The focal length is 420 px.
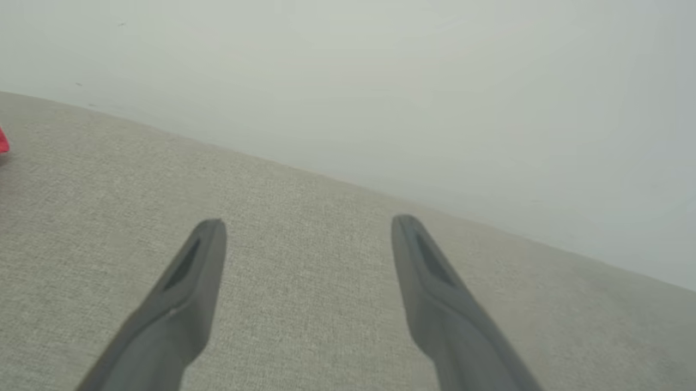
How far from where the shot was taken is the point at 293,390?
0.236 meters

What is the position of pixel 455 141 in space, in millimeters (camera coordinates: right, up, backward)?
(168, 85, -670)

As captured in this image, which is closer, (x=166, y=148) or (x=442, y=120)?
(x=166, y=148)

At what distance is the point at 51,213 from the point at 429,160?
20.86 inches

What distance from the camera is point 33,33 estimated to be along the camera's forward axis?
1.982 ft

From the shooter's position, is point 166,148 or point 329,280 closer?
point 329,280

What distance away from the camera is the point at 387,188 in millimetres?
711

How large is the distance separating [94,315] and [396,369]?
187 millimetres

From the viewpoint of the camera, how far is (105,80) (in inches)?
25.12

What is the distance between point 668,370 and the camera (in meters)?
0.368

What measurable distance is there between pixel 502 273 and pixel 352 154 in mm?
337

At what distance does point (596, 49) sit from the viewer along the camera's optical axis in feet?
1.963

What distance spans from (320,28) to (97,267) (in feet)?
1.485

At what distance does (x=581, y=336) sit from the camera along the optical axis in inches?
14.45

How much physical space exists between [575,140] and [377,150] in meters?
0.306

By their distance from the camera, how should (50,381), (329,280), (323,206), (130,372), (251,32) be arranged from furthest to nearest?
(251,32) → (323,206) → (329,280) → (50,381) → (130,372)

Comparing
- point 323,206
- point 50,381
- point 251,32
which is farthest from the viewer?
point 251,32

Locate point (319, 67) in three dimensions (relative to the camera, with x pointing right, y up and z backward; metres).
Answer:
(-0.042, 0.189, -0.619)

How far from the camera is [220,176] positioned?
408 millimetres

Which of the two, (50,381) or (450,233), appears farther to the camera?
(450,233)

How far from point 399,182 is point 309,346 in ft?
1.545

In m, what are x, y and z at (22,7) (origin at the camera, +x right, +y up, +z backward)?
(-0.479, 0.279, -0.585)

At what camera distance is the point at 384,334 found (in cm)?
29.2
